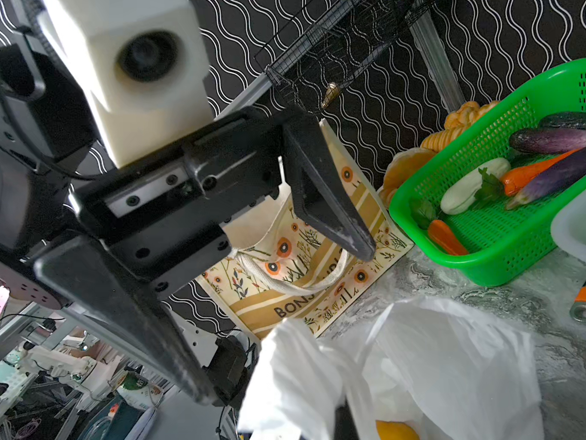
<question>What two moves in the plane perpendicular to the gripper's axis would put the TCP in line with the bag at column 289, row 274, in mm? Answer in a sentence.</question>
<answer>The gripper should go 56mm left and 156mm down.</answer>
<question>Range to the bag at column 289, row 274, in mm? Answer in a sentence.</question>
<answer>It's 453mm away.</answer>
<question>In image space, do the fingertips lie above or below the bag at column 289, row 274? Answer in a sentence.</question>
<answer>In the picture, the fingertips are below the bag at column 289, row 274.</answer>
